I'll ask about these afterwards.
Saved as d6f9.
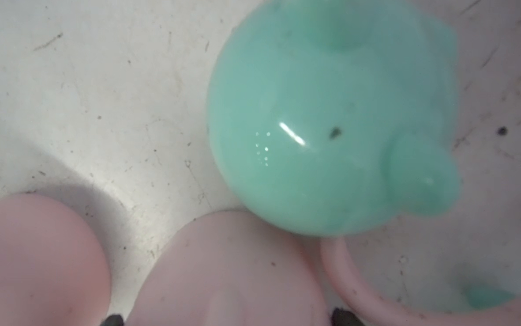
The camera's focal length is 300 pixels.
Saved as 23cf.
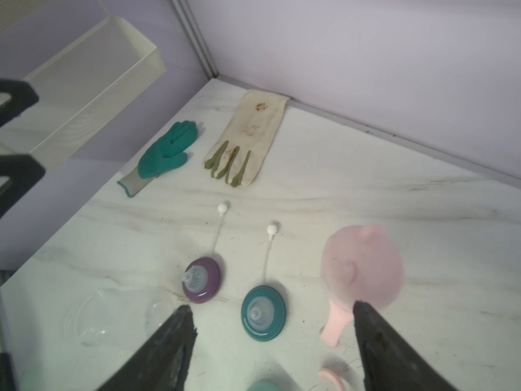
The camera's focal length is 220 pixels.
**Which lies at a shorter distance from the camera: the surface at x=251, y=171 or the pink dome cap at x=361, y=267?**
the pink dome cap at x=361, y=267

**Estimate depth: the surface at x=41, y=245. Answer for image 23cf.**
around 57.7 cm

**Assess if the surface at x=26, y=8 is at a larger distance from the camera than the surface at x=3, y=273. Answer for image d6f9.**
yes

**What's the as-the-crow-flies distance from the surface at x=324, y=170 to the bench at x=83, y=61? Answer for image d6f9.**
around 9.5 cm

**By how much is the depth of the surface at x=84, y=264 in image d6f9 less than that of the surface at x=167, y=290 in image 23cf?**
29.9 cm

